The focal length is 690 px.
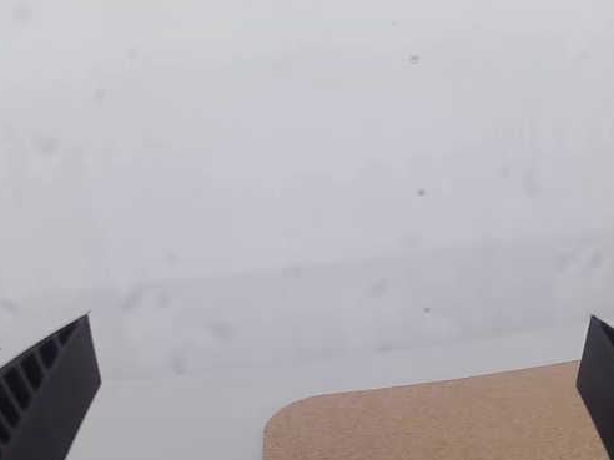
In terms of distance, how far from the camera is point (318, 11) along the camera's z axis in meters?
0.638

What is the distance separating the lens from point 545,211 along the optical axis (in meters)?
0.737

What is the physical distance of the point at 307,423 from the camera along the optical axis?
0.430 metres

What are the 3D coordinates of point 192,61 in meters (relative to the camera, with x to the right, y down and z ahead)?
(-0.114, -0.168, 0.657)

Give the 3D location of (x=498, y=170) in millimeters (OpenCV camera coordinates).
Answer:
(204, -66, 714)

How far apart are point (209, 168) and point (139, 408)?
308 mm

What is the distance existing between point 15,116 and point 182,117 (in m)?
0.192

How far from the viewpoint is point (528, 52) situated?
655 millimetres

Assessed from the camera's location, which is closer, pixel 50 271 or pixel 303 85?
pixel 303 85

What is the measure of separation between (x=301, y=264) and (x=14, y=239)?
340 millimetres

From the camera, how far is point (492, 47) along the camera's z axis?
654 mm

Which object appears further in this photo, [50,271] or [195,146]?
[50,271]

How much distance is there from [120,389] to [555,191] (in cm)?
50.8

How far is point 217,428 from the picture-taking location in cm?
43.8

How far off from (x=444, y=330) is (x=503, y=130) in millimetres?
258

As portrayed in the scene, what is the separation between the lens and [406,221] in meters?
0.739

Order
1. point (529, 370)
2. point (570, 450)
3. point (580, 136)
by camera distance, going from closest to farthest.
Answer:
1. point (570, 450)
2. point (529, 370)
3. point (580, 136)

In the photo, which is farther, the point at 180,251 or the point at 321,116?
the point at 180,251

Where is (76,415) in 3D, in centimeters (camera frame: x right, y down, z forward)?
(-4.2, 3.3, 11.4)

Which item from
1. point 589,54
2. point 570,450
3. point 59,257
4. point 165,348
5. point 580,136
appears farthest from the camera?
point 165,348

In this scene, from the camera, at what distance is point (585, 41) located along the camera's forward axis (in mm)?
647

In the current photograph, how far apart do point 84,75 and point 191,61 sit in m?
0.115

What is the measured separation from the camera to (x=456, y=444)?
39.4 centimetres
